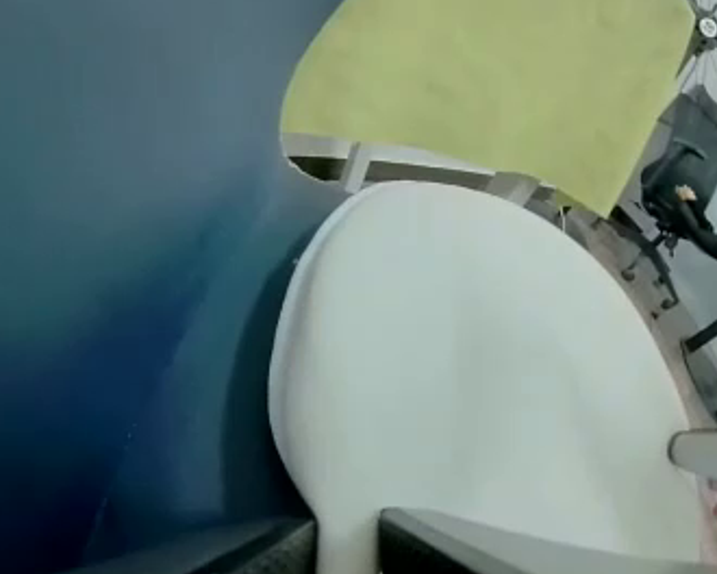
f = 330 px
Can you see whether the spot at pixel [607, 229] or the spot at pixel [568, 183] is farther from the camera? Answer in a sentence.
The farther one is the spot at pixel [607, 229].
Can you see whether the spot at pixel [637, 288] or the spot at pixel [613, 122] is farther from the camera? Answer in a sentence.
The farther one is the spot at pixel [637, 288].
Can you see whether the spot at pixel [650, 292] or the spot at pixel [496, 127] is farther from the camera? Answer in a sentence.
The farther one is the spot at pixel [650, 292].
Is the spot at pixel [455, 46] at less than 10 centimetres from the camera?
nope
